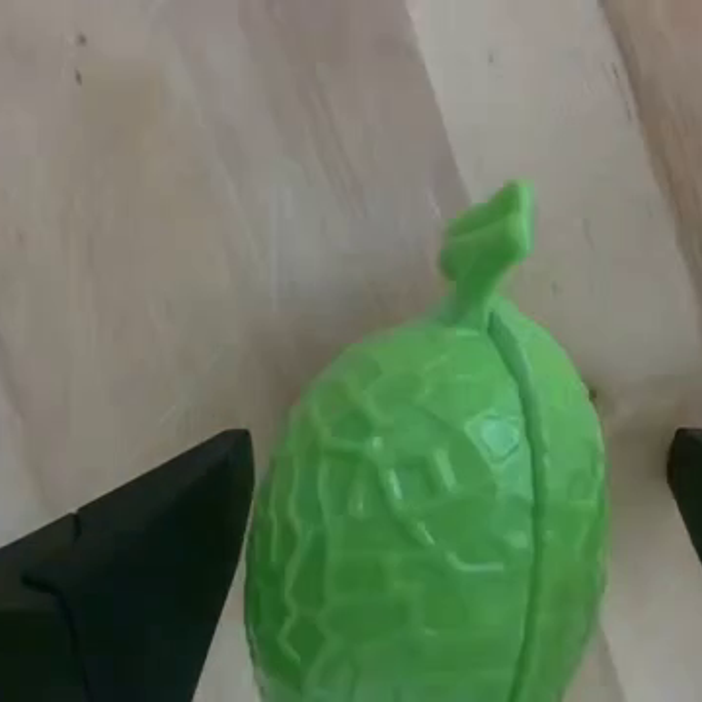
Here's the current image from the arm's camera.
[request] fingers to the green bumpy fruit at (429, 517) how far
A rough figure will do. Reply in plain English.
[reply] Around 3 cm to the green bumpy fruit.
